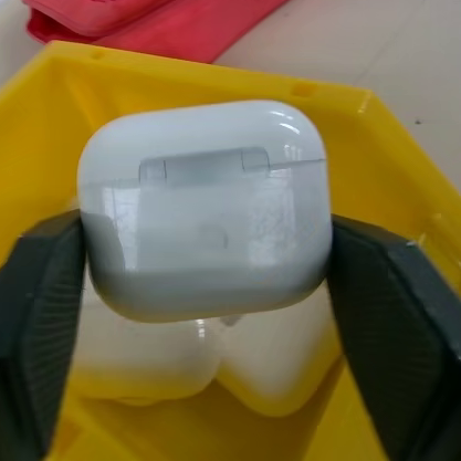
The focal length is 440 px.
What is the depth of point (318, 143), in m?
0.087
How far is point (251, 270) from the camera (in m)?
0.083
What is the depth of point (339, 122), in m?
0.115
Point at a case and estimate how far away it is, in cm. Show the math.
Position in the image: (202, 206)
Edges: (85, 226), (328, 197)
Size in the image = √((328 - 85)² + (226 - 197)²) = 245 px
Real size ≈ 5.1 cm
Distance from the camera = focal length × real size / size in the image = 440 × 5.1 / 245 = 9.2 cm
